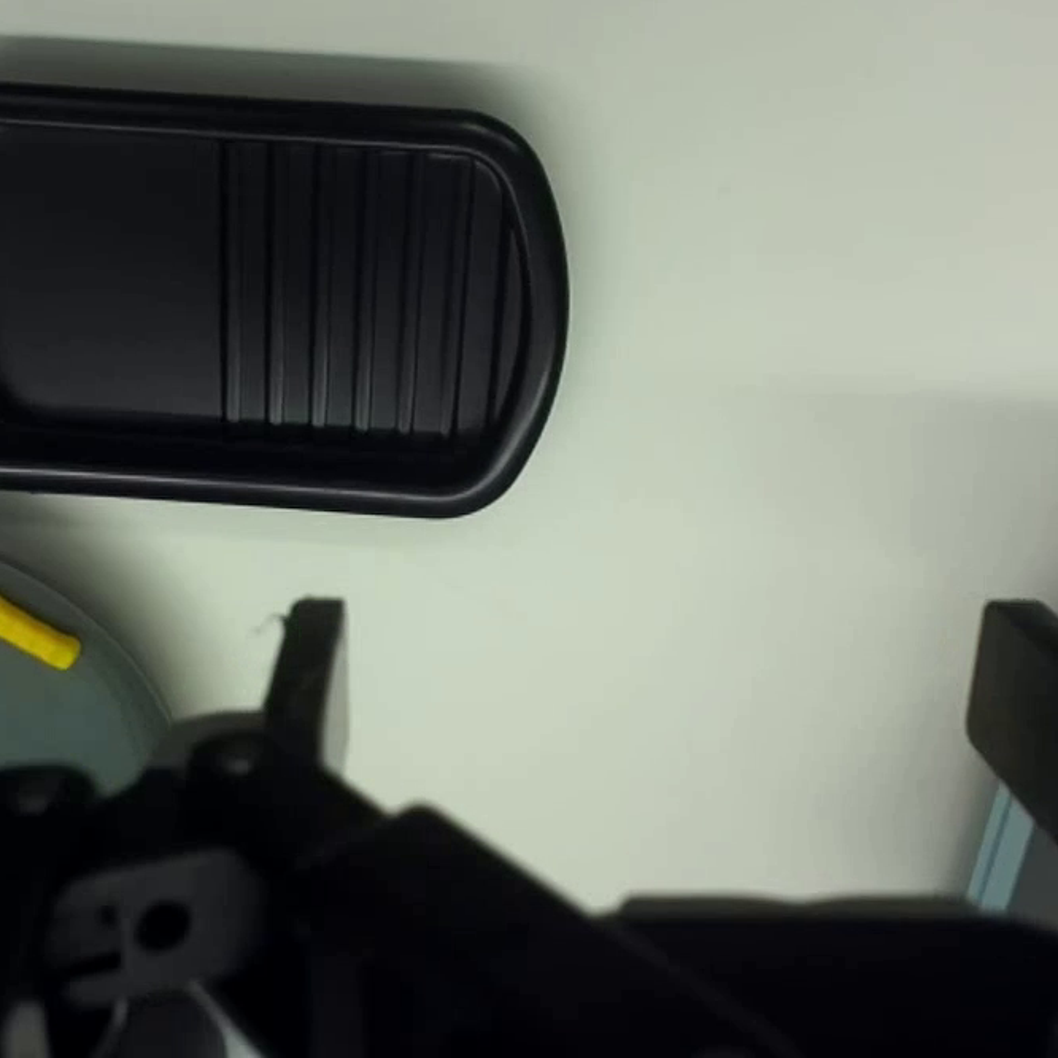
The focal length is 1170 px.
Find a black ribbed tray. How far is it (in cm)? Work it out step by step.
Pixel: (224, 293)
Endpoints: (205, 500), (231, 99)
Apparent span = sqrt((231 - 205)^2 + (500 - 99)^2) = 402 px
True span: about 15.2 cm
Depth = focal length * true span / apparent span = 1170 * 15.2 / 402 = 44.2 cm
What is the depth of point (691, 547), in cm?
48.8
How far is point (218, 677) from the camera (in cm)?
52.2
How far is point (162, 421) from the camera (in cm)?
48.0
